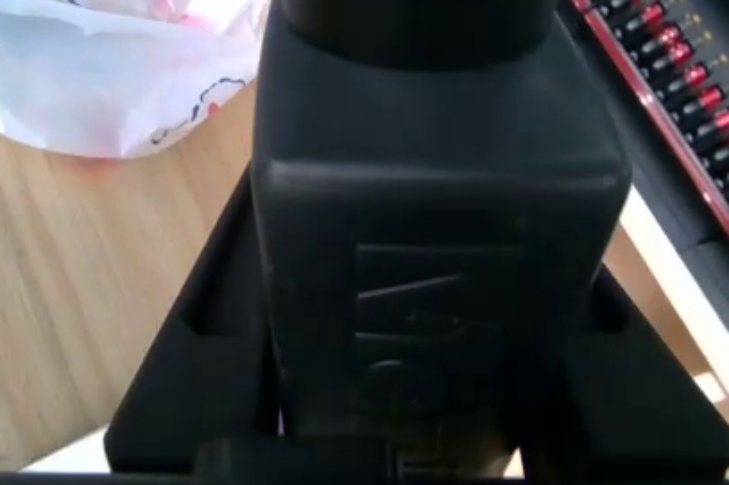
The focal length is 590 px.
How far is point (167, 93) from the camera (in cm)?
25.2
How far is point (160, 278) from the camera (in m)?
0.243
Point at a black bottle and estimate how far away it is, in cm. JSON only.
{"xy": [443, 174], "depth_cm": 5.4}
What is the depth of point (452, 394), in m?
0.074
